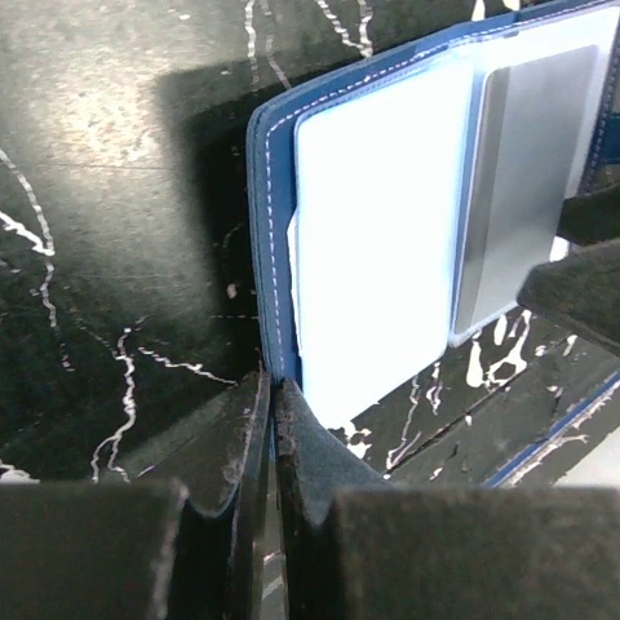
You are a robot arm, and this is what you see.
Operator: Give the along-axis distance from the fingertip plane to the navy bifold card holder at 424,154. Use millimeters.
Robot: 38
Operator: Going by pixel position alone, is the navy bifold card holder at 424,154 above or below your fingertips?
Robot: above
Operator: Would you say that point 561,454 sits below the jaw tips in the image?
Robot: yes
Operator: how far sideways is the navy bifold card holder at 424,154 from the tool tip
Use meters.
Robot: right 0.039
